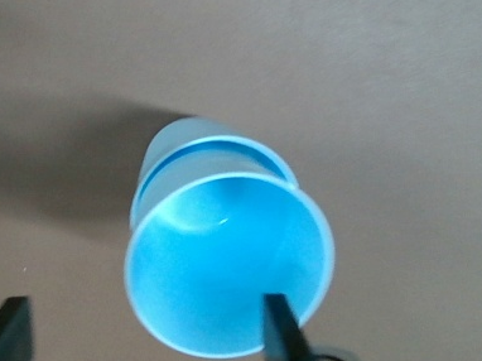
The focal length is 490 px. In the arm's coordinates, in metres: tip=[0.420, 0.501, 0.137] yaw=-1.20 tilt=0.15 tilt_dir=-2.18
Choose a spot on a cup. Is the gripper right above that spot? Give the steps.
Cup: at (230, 232)
Spot straight below the gripper: (143, 210)
Error right in the picture ≈ 0.047 m
Error up in the picture ≈ -0.023 m
Picture right, in the arm's axes = (cos(yaw), sin(yaw)) = (cos(-1.20), sin(-1.20)) = (0.362, -0.932)
Picture up, in the arm's axes = (-sin(yaw), cos(yaw)) = (0.932, 0.362)
Move = error right × picture right + error up × picture up = 0.047 × (0.362, -0.932) + (-0.023) × (0.932, 0.362) = (-0.004, -0.052) m
Goal = tip + move = (0.420, 0.501) + (-0.004, -0.052) = (0.416, 0.449) m
Distance to move = √((-0.004)² + (-0.052)²) = 0.052 m
Lined up (within 0.02 m)? 0.052 ≥ 0.02, so no
